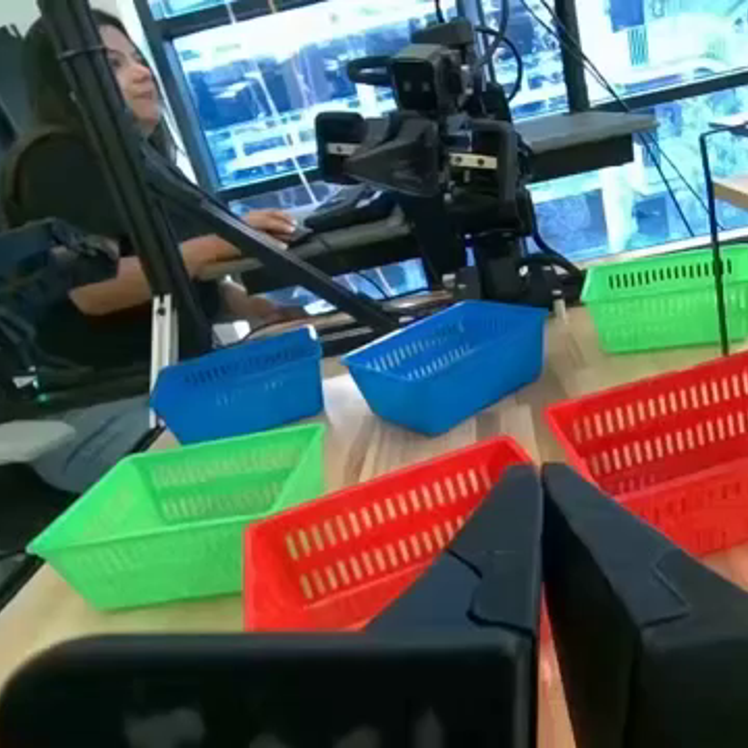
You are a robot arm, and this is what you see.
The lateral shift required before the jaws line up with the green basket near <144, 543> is 199 mm to the left.
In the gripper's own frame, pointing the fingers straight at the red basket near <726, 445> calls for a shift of 149 mm to the right and 136 mm down.
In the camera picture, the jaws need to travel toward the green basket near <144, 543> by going down.
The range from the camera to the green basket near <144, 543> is 379 mm.
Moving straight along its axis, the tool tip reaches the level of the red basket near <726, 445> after 292 mm.
